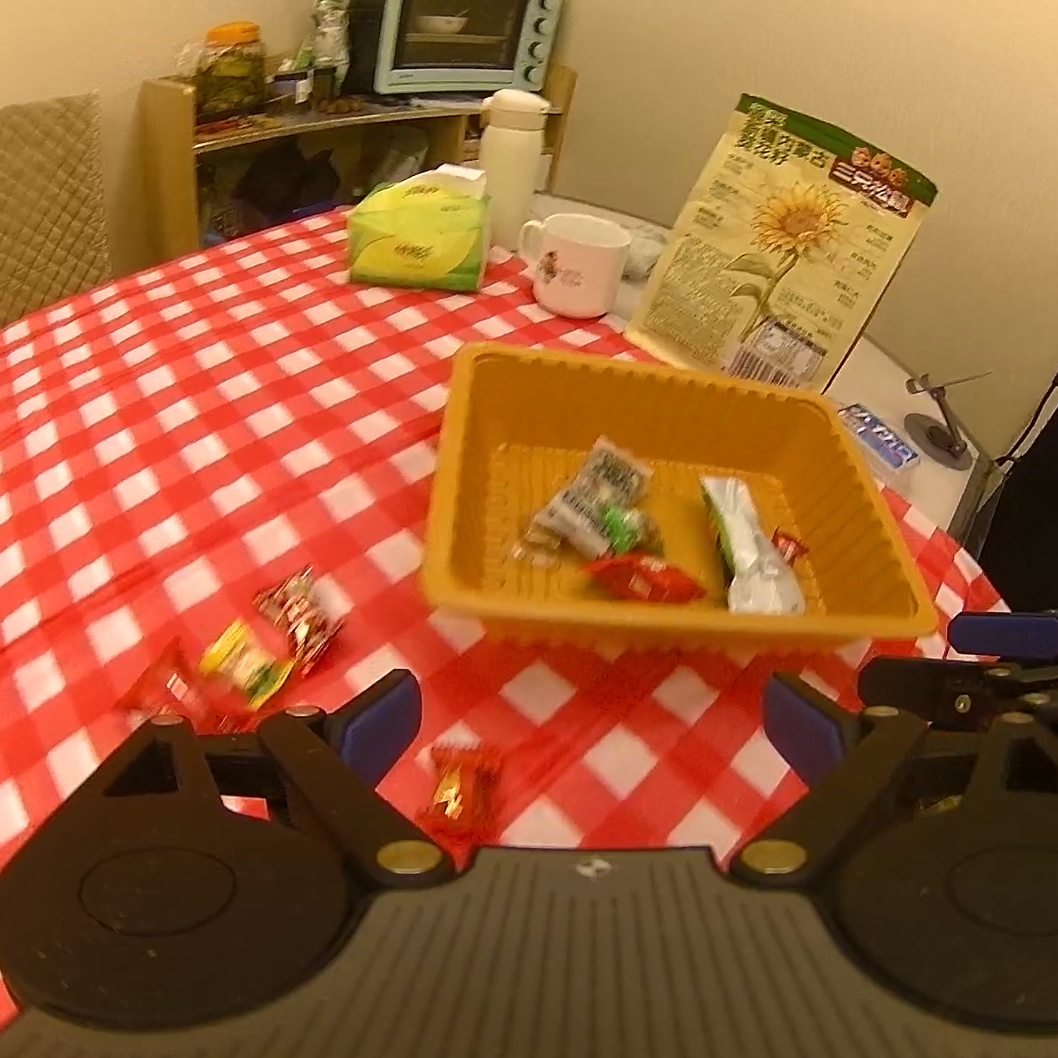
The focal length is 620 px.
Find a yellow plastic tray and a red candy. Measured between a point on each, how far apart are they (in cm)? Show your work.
Yellow plastic tray: pixel (523, 419), depth ≈ 42.6 cm
Red candy: pixel (639, 577), depth ≈ 34.4 cm
Offset across the image ≈ 12.6 cm
Depth offset = 42.6 − 34.4 = 8.2 cm
Distance = √(offset across the image² + depth offset²) = √(12.6² + 8.2²) = 15.0 cm
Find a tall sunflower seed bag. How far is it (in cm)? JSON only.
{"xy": [796, 228], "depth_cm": 47.3}
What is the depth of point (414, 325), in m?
0.522
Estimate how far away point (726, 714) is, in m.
0.324
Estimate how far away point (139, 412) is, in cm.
38.1
